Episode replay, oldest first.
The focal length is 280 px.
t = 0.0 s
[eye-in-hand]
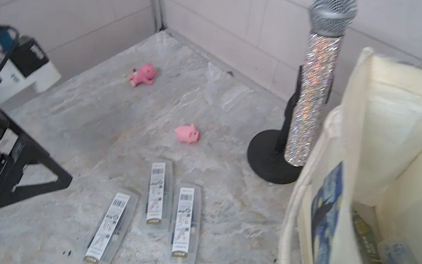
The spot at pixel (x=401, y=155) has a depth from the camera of 355 mm.
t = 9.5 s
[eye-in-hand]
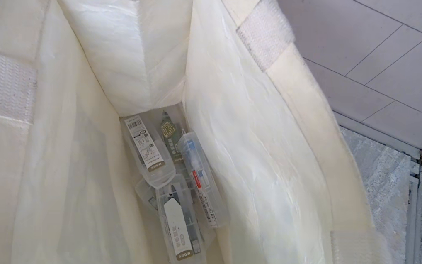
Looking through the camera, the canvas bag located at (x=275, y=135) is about 232 mm away.
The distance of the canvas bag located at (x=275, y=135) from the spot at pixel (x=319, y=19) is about 249 mm.
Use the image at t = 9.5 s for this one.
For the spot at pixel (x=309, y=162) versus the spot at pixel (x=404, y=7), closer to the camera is the spot at pixel (x=309, y=162).
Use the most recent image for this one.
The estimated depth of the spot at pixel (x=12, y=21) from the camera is 180 mm.
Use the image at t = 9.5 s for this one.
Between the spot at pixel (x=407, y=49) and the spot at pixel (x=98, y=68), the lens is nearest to the spot at pixel (x=98, y=68).
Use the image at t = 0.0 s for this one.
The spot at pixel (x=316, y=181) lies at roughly 273 mm from the camera.
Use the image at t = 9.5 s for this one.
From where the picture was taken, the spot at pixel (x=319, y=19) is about 400 mm away.
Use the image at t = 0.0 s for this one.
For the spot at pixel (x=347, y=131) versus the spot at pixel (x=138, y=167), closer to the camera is the spot at pixel (x=347, y=131).
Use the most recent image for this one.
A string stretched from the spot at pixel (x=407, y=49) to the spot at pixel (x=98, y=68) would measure 415 mm.
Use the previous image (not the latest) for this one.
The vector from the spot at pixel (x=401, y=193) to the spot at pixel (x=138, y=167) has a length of 440 mm.
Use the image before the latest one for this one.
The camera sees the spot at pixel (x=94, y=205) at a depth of 492 mm.
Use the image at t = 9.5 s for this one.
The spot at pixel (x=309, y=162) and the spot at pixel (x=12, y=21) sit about 223 mm from each other.
